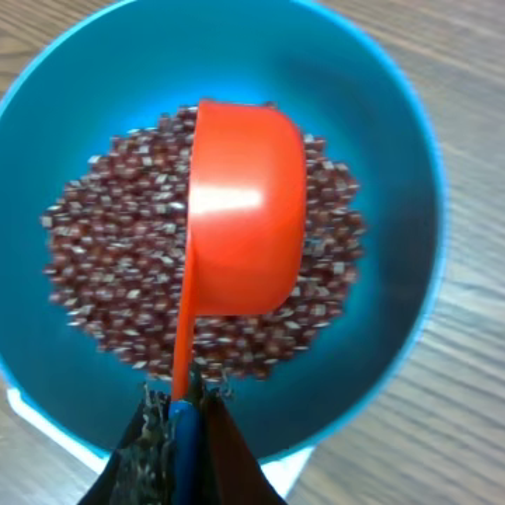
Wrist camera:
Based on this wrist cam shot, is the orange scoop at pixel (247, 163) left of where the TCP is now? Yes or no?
No.

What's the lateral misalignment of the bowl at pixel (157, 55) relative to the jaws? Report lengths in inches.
0.7 inches left.

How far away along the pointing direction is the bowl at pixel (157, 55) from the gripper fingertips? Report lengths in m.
0.134 metres.

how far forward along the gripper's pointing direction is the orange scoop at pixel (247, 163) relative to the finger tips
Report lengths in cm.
3.8 centimetres.

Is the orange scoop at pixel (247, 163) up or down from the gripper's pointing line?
Up.

